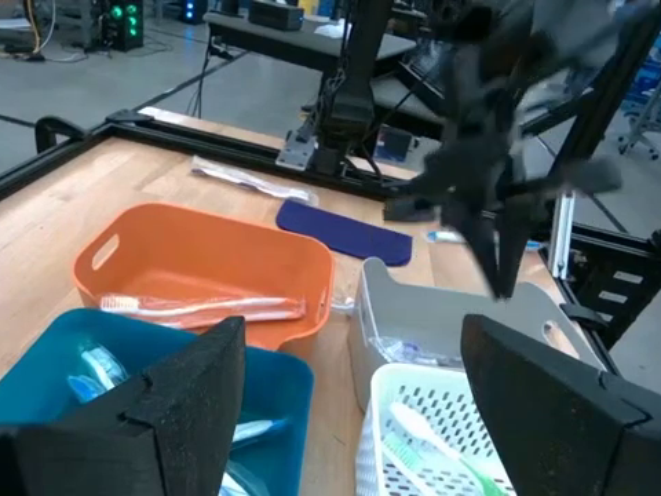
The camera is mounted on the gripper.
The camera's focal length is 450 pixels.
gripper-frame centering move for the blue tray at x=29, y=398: left: 7.5 inches and down: 5.1 inches
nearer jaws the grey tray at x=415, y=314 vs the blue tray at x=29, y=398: the blue tray
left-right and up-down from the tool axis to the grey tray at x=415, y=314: right: 3.8 inches and down: 6.4 inches
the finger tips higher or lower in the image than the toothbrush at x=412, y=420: higher
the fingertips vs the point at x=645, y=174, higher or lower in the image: lower
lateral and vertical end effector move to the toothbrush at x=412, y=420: right: 2.2 inches and down: 5.9 inches
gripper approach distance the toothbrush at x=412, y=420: 5.7 inches
